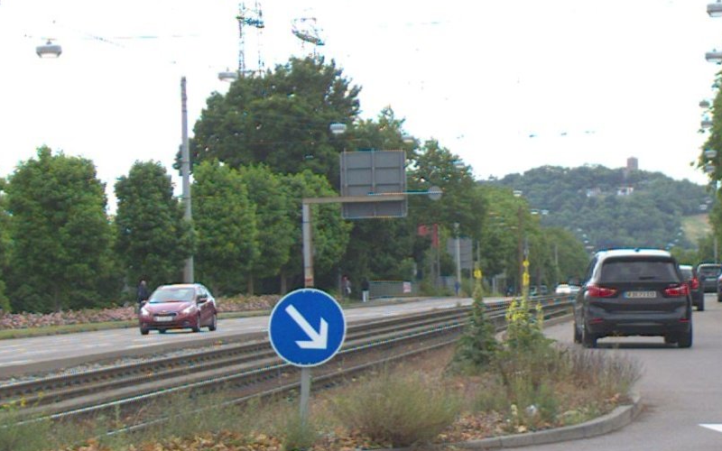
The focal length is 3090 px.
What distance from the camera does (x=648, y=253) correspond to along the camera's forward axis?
163 ft

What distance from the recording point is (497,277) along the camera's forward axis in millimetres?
41916

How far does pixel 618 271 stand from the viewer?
49696 millimetres

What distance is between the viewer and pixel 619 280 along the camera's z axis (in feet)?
163

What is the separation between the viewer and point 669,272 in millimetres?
49470
